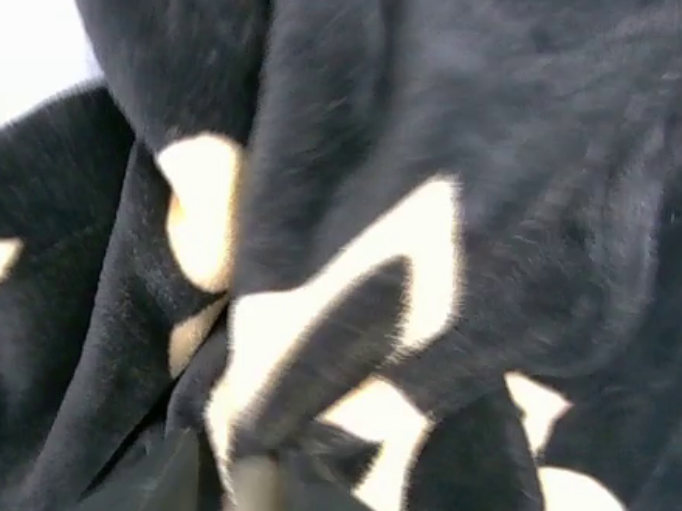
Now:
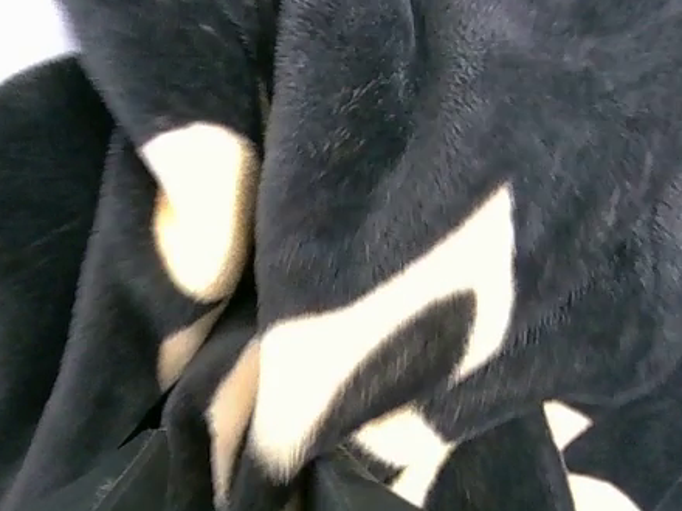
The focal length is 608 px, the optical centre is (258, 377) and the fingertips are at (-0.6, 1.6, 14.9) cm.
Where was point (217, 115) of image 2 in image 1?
[221, 128]
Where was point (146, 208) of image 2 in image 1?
[160, 209]
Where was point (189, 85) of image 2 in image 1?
[197, 102]
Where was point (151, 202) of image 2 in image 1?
[164, 204]
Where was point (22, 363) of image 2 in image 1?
[46, 354]
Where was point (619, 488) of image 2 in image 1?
[599, 482]
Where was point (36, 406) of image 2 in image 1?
[58, 392]
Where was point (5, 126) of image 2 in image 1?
[38, 142]
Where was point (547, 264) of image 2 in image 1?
[493, 239]
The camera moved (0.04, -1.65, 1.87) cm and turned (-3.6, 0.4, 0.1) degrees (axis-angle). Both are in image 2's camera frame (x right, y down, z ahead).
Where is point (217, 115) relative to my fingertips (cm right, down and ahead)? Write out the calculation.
Match in image 1: (221, 128)
Lens distortion: small
Without the rotation = (221, 128) rotated by (3.6, -0.4, -0.1) degrees = (215, 82)
Shift in y = 82 - 115 = -33 px
Pixels from centre = 82 - 377 = -295 px
Depth = (focal length * move down - pixels from centre * move ahead) / shift = (608 * (-1.65) - (-295) * 1.87) / (-33) = (-1003.2 - (-551.65)) / (-33) = -451.55 / (-33) = 13.7 cm
Right of the camera = (x - centre x) * depth / focal length = (217 - 258) * 13.7 / 608 = -0.9 cm
Down from the camera = (y - centre y) * depth / focal length = (115 - 377) * 13.7 / 608 = -5.9 cm
Offset = (right, down, depth) - fingertips = (-0.9, -5.9, 13.7) - (-0.6, 1.6, 14.9) = (-0.3, -7.5, -1.2) cm
Between the fingers? no
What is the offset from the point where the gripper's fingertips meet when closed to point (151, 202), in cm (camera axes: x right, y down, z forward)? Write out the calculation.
Match in image 1: (164, 204)
Lens distortion: small
Without the rotation = (164, 204) rotated by (3.6, -0.4, -0.1) degrees = (157, 162)
Shift in y = 162 - 202 = -40 px
Pixels from centre = 162 - 377 = -215 px
Depth = (focal length * move down - pixels from centre * move ahead) / shift = (608 * (-1.65) - (-215) * 1.87) / (-40) = (-1003.2 - (-402.05)) / (-40) = -601.15 / (-40) = 15.0 cm
Right of the camera = (x - centre x) * depth / focal length = (151 - 258) * 15.0 / 608 = -2.6 cm
Down from the camera = (y - centre y) * depth / focal length = (202 - 377) * 15.0 / 608 = -4.3 cm
Offset = (right, down, depth) - fingertips = (-2.6, -4.3, 15.0) - (-0.6, 1.6, 14.9) = (-2.0, -5.9, 0.1) cm
Between the fingers? no
